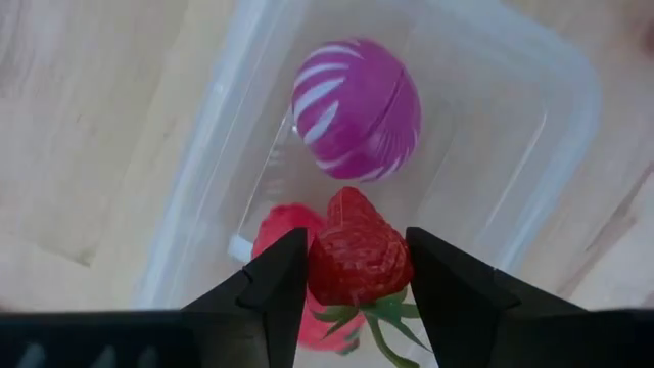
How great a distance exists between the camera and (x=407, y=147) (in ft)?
0.416

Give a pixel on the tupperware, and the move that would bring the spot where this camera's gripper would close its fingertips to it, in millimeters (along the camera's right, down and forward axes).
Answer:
(531,153), offset (90, -36, 53)

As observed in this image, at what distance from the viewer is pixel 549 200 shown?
16.8cm

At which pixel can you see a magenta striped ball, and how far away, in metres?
(356,108), 0.113 metres

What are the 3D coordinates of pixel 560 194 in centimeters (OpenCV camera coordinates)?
(11.8, 0.4, 16.7)

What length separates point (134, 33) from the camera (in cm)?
15.0

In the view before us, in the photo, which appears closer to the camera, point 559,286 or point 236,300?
point 236,300

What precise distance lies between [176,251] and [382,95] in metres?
0.134

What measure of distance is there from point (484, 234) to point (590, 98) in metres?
0.081

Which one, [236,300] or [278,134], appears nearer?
[236,300]

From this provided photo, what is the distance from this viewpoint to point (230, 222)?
171mm

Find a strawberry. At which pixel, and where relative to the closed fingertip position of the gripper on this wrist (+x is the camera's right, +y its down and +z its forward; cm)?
(360,255), offset (-0.2, -0.1, -2.0)

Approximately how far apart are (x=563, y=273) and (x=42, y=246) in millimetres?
280

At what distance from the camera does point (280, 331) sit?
6.9 cm

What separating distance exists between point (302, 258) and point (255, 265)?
0.054ft

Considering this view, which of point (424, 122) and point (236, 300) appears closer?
point (236, 300)

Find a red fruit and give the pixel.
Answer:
[284,230]

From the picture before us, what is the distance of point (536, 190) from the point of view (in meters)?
0.166

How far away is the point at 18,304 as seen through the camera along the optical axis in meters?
0.182

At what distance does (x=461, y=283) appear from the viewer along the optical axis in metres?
0.071

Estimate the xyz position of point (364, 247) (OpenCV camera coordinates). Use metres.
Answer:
(0.009, 0.017, 0.091)
